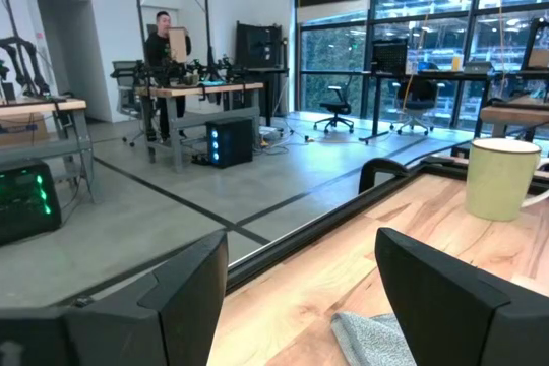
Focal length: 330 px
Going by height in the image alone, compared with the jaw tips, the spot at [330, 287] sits lower.
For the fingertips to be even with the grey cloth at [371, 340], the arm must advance 12 centimetres.
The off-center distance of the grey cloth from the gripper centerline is 8 centimetres to the right.
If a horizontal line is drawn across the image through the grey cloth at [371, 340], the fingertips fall above it.
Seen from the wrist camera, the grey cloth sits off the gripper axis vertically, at 16 centimetres down.
